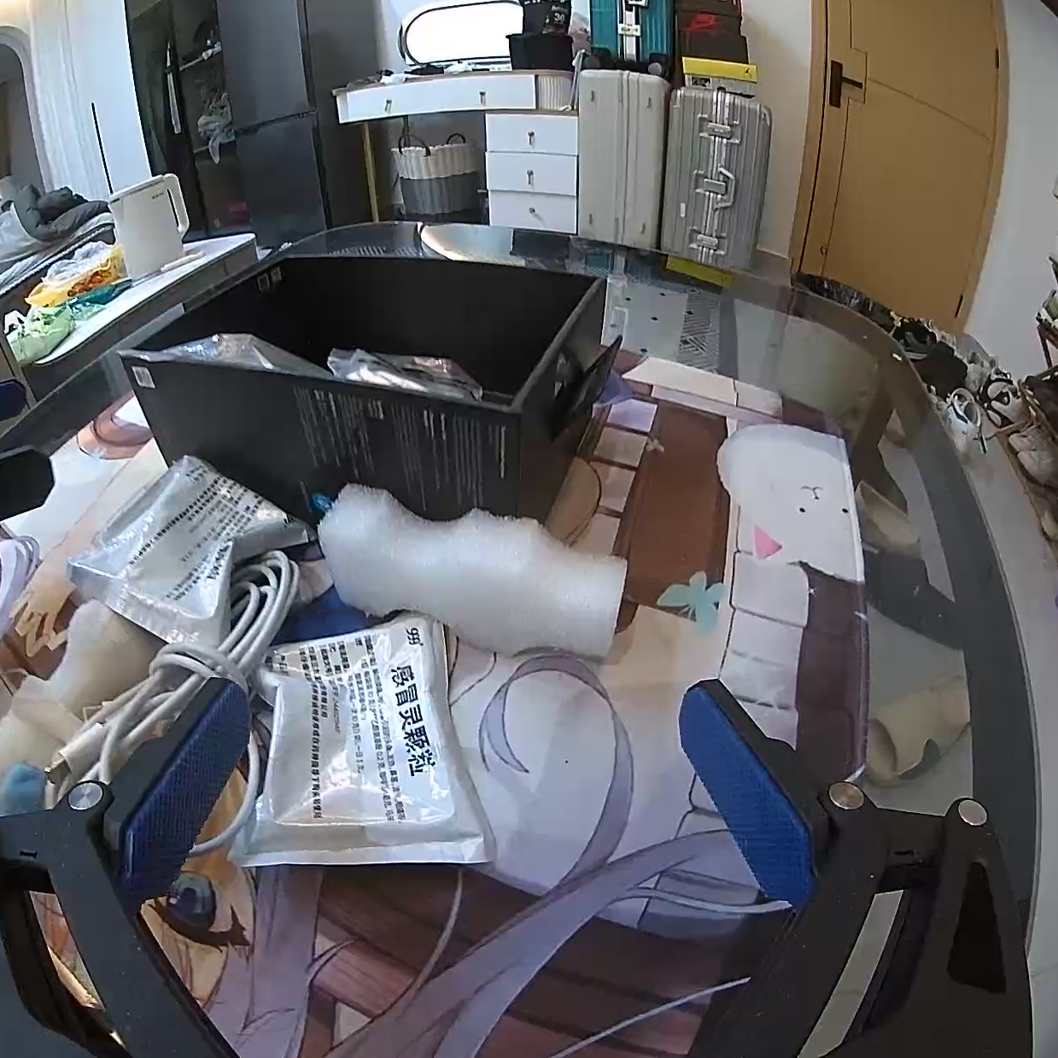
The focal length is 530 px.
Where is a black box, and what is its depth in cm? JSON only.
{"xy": [523, 331], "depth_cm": 22.9}
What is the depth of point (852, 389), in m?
0.301
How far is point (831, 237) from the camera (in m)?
1.526
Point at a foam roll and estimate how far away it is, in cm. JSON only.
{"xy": [499, 581], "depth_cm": 14.1}
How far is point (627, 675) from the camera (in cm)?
15.7
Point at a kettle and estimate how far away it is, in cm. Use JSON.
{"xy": [149, 212], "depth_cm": 81.3}
